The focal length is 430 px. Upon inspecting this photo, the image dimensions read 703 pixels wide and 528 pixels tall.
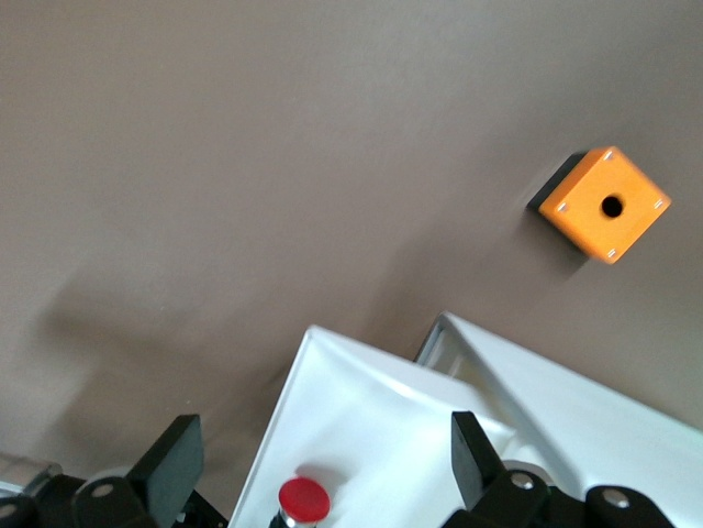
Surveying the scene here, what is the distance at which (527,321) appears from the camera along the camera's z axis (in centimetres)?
45.8

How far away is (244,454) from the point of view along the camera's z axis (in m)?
0.49

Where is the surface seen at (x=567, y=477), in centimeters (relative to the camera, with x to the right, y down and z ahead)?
(10.1, 10.0, 19.8)

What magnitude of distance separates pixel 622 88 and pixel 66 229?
1.895 ft

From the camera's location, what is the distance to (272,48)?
1.325ft

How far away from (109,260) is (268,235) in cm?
17.0

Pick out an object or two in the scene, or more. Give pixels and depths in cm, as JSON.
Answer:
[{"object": "drawer floor", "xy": [374, 422], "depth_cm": 31.6}, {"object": "button", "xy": [304, 498], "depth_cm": 32.8}]

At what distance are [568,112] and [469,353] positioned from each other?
0.860 feet

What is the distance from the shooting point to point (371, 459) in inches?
12.75

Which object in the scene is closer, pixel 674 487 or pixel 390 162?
pixel 674 487

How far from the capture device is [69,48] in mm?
403

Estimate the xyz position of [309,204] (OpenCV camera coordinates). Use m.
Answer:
(-0.046, -0.063, 0.433)

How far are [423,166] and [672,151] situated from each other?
253 mm

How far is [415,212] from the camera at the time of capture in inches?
17.15

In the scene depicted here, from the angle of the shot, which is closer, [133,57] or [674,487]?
[674,487]

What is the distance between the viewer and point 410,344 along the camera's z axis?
0.46 metres

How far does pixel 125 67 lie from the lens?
1.333 feet

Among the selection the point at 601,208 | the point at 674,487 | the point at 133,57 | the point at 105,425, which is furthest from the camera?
the point at 105,425
